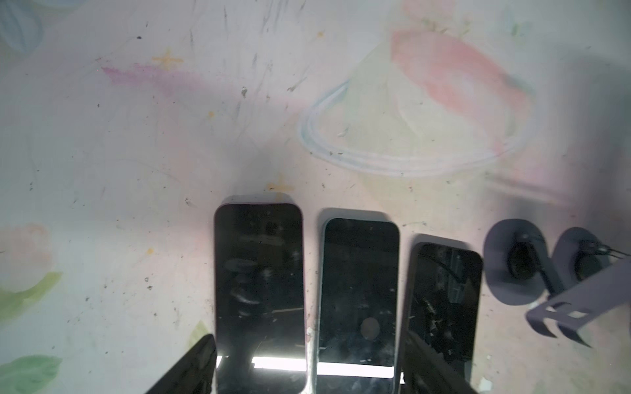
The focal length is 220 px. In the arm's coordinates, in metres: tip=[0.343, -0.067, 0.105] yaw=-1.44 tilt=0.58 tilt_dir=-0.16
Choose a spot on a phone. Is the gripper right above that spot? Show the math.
Phone: pixel (259, 286)
Spot straight below the gripper: (283, 290)
Offset right in the picture ≈ -0.020 m
Offset up in the picture ≈ 0.004 m
Picture right, in the arm's axes = (cos(yaw), sin(yaw)) = (cos(-1.44), sin(-1.44)) = (0.130, -0.991)
Picture up, in the arm's axes = (-sin(yaw), cos(yaw)) = (0.991, 0.130)
Move = offset right × picture right + offset up × picture up = -0.020 × (0.130, -0.991) + 0.004 × (0.991, 0.130) = (0.001, 0.020) m
Target = tip + move = (0.343, -0.067) + (0.001, 0.020) = (0.344, -0.047) m
Distance to move = √(0.001² + 0.020²) = 0.02002 m
Lined up (within 0.02 m)? 0.02002 ≥ 0.02, so no
